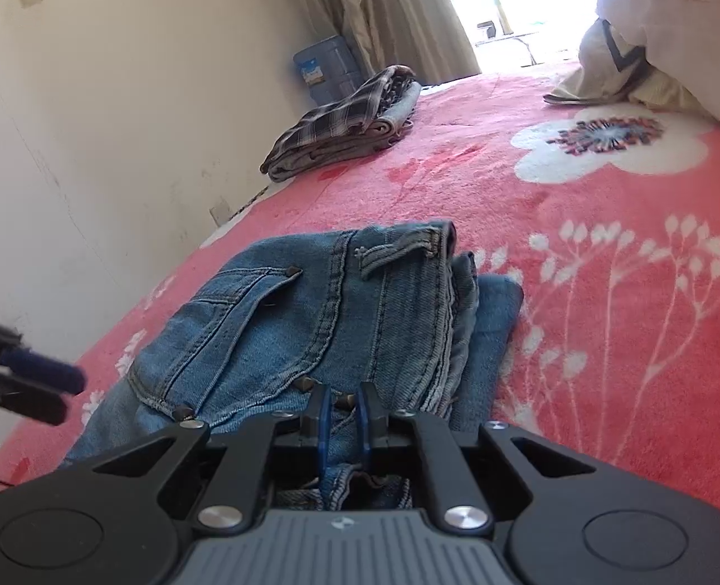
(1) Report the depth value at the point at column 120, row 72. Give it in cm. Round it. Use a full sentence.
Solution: Looking through the camera, the point at column 120, row 72 is about 105 centimetres away.
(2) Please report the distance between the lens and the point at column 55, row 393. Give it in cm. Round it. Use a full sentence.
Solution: Looking through the camera, the point at column 55, row 393 is about 21 centimetres away.
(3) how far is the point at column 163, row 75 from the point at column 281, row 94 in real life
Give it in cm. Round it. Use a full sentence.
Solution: The segment joining the point at column 281, row 94 and the point at column 163, row 75 has a length of 54 centimetres.
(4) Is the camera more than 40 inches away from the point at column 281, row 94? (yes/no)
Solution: Yes.
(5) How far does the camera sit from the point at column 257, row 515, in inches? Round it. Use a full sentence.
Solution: Measured from the camera, the point at column 257, row 515 is 2 inches away.
